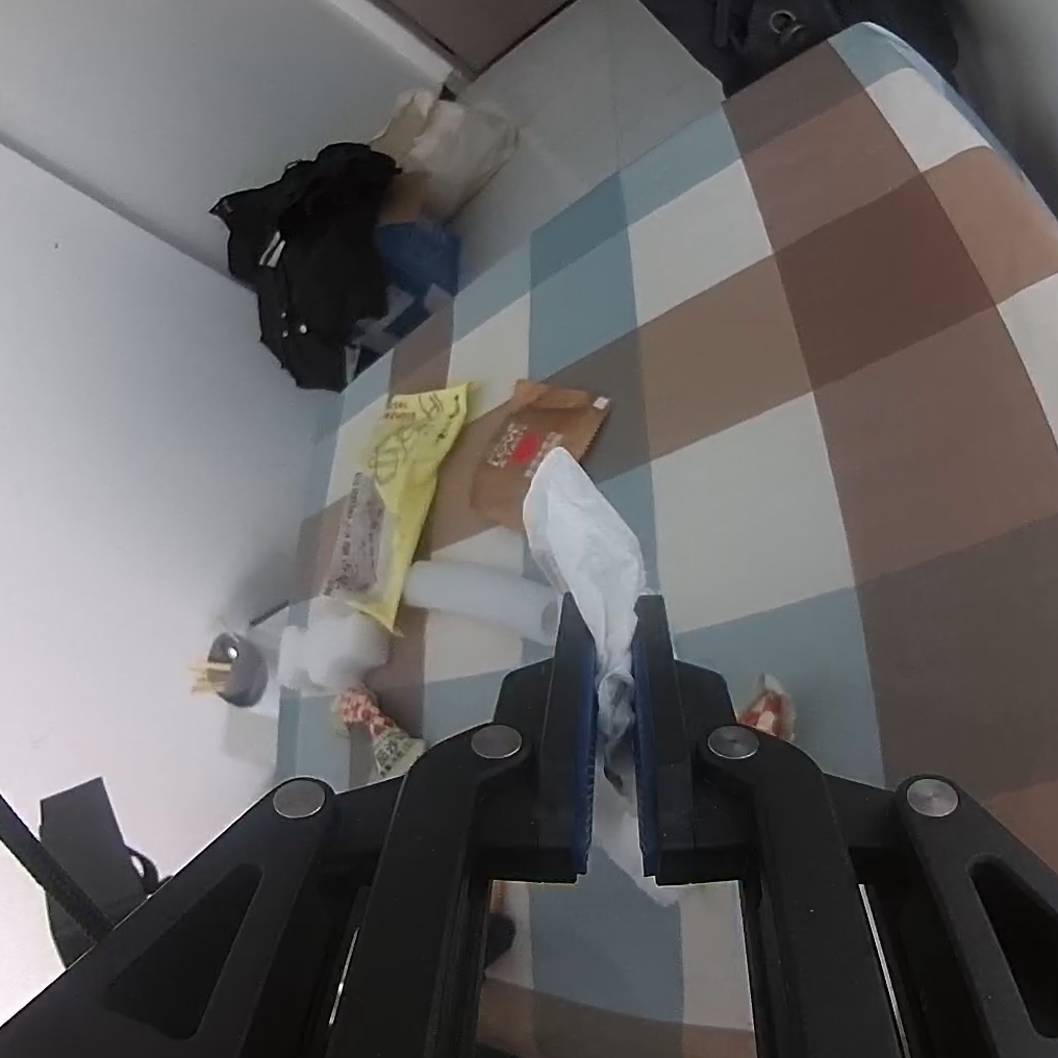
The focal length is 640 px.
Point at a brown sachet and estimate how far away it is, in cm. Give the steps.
Location: (543, 417)
Endpoints: (502, 525), (566, 388)
Apparent size = √((566 - 502)² + (525 - 388)²) = 151 px
Real size ≈ 6.3 cm
Depth = focal length · real size / apparent size = 640 · 6.3 / 151 = 26.7 cm
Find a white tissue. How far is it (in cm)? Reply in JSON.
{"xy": [583, 544], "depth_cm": 12.0}
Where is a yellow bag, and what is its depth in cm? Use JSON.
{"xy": [386, 506], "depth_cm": 30.5}
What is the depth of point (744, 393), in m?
0.210
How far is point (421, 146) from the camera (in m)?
1.396
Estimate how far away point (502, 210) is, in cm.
142.4
